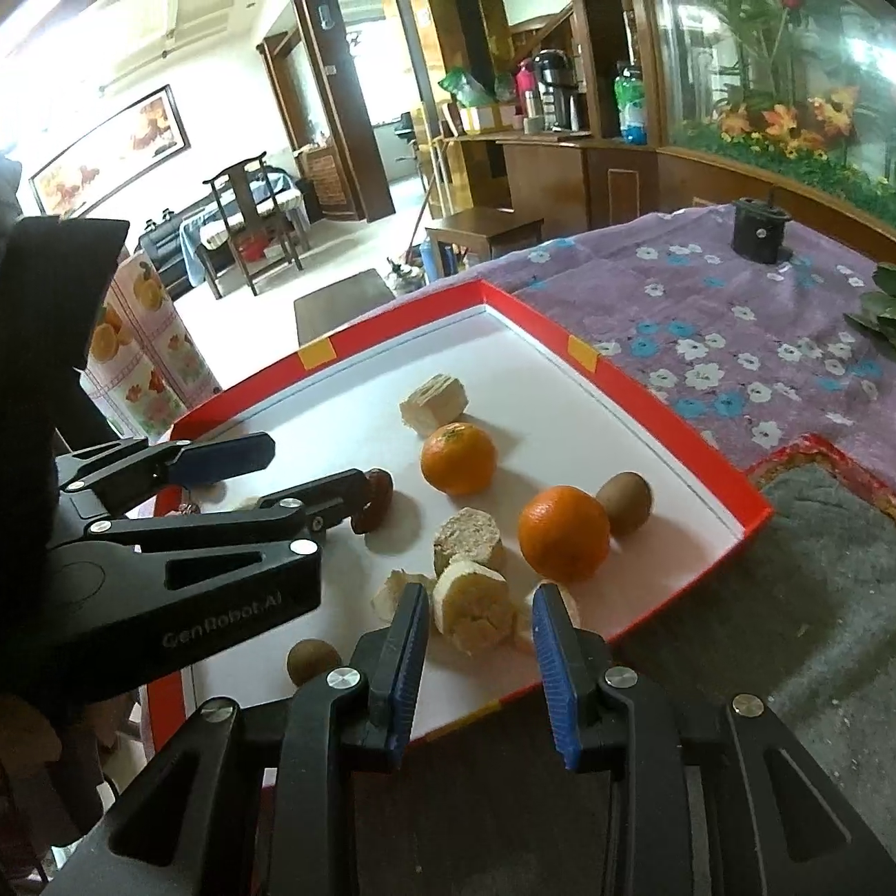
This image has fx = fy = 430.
Is the orange at (563, 527) narrow enough to fit in the gripper, which opens to 0.8 inches? True or false? -> false
which way should the kiwi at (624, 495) move sideways to be horizontally centered in the image? one word please. -> left
would the tray at (563, 415) travel farther from the camera or closer to it on its way to the orange at (563, 527)? -> closer
